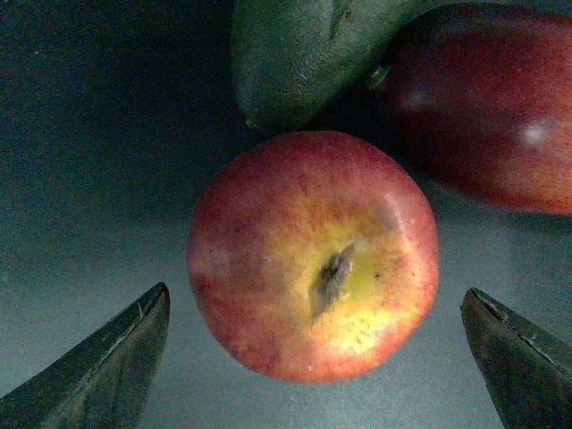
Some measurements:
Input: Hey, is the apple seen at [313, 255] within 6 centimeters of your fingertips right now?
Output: Yes
